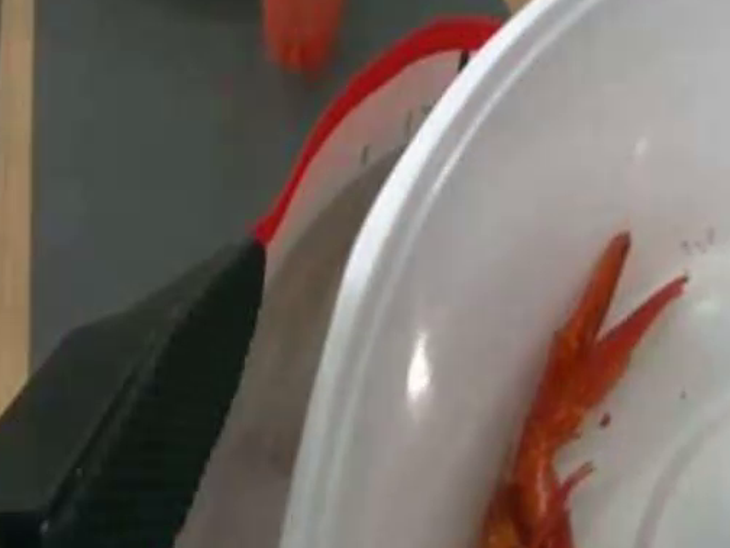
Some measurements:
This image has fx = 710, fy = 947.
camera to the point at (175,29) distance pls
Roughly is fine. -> 0.58 metres.
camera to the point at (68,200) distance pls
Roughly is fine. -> 0.50 metres.
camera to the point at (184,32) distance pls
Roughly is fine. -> 0.58 metres.
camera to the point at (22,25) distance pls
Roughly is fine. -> 0.56 metres.
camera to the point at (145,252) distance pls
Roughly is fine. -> 0.49 metres.
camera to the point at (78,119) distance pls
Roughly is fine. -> 0.53 metres.
